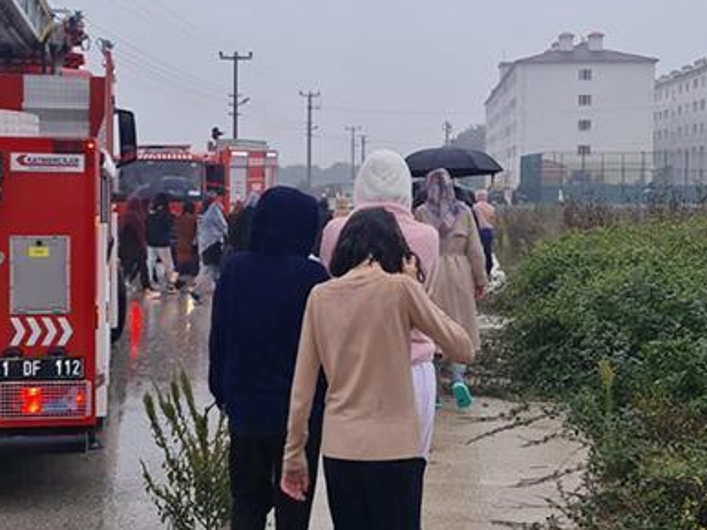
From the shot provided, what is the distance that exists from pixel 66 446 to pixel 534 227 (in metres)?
19.8

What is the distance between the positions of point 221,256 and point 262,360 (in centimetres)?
1304

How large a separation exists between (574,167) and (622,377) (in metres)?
51.9

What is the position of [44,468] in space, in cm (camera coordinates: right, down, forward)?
(-204, 135, 813)

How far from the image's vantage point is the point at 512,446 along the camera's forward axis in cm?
807

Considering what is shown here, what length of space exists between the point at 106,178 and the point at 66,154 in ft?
4.44

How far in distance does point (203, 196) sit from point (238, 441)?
18.3 metres

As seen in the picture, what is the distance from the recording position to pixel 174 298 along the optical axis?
18.9 meters

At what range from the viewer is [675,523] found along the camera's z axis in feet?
18.4

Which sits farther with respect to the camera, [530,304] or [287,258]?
[530,304]

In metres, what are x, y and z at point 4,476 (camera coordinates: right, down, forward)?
(-2.25, 1.36, 7.92)

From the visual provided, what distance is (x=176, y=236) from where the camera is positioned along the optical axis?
68.6ft

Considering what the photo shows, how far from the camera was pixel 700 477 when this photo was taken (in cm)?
572

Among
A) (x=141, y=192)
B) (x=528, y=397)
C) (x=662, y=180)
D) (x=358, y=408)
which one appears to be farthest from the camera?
(x=662, y=180)

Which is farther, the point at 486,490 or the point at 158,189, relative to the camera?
the point at 158,189

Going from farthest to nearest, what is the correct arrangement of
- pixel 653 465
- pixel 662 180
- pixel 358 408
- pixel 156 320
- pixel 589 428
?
pixel 662 180 → pixel 156 320 → pixel 589 428 → pixel 653 465 → pixel 358 408

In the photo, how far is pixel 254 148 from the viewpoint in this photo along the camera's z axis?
33461 millimetres

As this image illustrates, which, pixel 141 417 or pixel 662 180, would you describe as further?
pixel 662 180

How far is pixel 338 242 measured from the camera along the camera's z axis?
4525mm

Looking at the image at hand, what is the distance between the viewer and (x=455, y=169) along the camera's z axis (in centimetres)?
1038

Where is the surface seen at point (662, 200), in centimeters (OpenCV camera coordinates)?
(555, -117, 2258)

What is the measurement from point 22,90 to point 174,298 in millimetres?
9587

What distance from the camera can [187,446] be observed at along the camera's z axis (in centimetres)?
607
